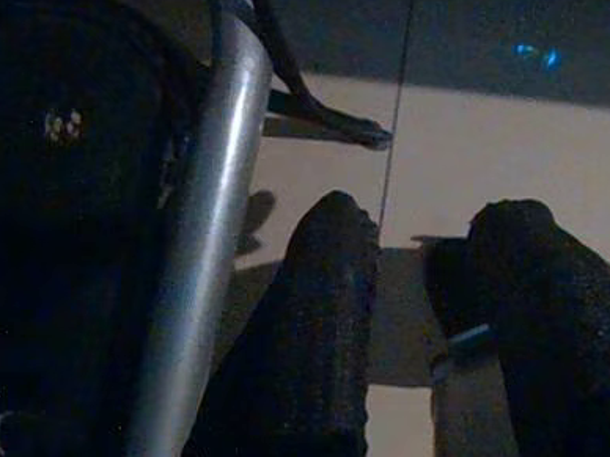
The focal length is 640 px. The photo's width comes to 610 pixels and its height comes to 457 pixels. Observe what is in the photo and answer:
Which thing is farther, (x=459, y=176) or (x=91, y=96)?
(x=459, y=176)

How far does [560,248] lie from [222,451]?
1.78 inches

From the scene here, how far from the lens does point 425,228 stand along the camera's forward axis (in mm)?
634

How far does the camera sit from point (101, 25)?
29.1cm

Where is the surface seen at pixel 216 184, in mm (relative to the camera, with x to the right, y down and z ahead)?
(-33, -17, 250)

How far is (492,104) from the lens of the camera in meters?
0.615

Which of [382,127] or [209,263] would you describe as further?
[382,127]

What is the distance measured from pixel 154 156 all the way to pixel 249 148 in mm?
51

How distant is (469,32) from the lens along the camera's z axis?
0.621 meters

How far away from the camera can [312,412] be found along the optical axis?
0.206ft

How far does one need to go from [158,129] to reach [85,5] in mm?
68

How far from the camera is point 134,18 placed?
11.50 inches

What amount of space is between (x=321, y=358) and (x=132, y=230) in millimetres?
231

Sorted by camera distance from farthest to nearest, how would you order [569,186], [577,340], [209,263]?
1. [569,186]
2. [209,263]
3. [577,340]

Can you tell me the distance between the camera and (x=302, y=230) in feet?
0.304

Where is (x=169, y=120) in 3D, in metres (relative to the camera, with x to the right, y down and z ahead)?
(-0.059, -0.048, 0.285)

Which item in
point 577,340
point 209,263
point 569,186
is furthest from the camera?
point 569,186

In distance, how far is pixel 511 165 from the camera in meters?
0.618

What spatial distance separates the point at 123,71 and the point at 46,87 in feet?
0.126

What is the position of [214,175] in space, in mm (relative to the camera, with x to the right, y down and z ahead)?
(-34, -21, 250)

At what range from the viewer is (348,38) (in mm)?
646

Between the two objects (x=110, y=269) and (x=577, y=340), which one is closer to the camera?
(x=577, y=340)
